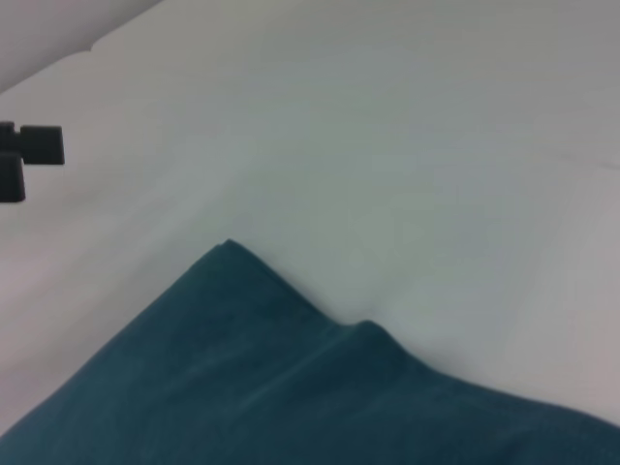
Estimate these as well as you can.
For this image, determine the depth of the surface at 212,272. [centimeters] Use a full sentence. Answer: Seen from the camera, the surface at 212,272 lies at a depth of 33.1 centimeters.
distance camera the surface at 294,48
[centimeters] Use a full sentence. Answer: From where the picture was taken, the surface at 294,48 is about 54.4 centimeters away.
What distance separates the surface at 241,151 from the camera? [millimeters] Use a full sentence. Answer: The surface at 241,151 lies at roughly 433 millimeters from the camera.
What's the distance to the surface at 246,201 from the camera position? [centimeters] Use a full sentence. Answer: Seen from the camera, the surface at 246,201 lies at a depth of 38.3 centimeters.
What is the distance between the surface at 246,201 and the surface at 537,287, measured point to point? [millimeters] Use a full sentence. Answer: The segment joining the surface at 246,201 and the surface at 537,287 has a length of 189 millimeters.
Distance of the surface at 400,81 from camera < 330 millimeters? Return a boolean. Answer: false
